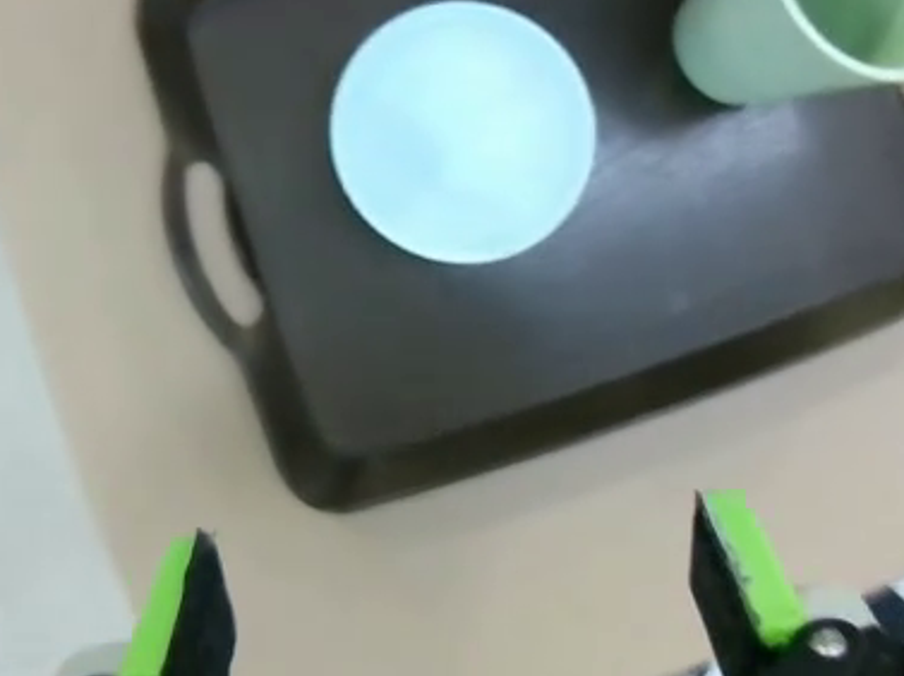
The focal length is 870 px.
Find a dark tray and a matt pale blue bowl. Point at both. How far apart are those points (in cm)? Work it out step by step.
Dark tray: pixel (739, 238), depth ≈ 44.7 cm
Matt pale blue bowl: pixel (461, 106), depth ≈ 41.6 cm
Difference in the image plane ≈ 16.8 cm
Depth difference = 44.7 − 41.6 = 3.1 cm
Total distance = √(difference in the image plane² + depth difference²) = √(16.8² + 3.1²) = 17.1 cm
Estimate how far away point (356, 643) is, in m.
0.437
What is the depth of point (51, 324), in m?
0.419
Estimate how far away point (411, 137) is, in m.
0.414
